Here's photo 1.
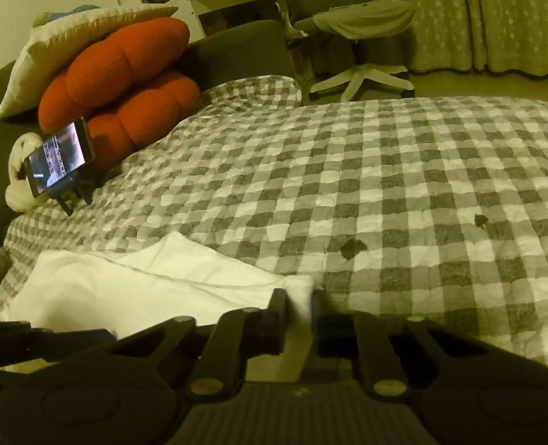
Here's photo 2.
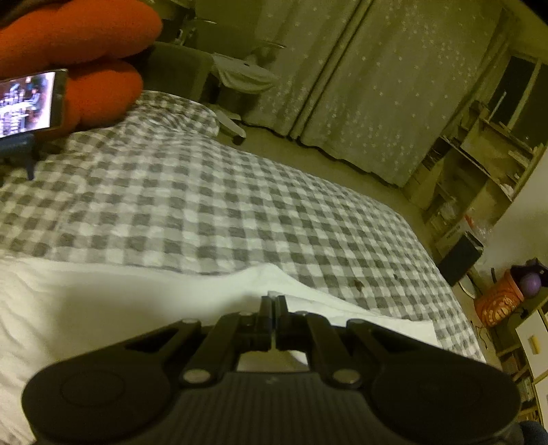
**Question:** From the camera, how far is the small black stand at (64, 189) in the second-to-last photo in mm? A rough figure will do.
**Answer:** 419

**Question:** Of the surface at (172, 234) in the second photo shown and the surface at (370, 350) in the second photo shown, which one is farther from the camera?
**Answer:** surface at (172, 234) in the second photo shown

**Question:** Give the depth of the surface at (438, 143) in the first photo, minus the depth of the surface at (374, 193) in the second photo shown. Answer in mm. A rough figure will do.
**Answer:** -1582

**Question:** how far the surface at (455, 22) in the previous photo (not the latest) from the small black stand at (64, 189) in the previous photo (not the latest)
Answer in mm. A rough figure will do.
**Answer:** 1808

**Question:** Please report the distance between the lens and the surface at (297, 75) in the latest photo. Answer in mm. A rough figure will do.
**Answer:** 1528

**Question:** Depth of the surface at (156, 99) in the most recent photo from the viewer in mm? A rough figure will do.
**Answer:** 489

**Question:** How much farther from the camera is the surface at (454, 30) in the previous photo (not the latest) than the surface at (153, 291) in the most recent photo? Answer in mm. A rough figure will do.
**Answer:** 1056

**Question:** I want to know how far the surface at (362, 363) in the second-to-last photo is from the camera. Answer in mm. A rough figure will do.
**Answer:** 64

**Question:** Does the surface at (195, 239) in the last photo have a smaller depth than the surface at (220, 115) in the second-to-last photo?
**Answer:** yes

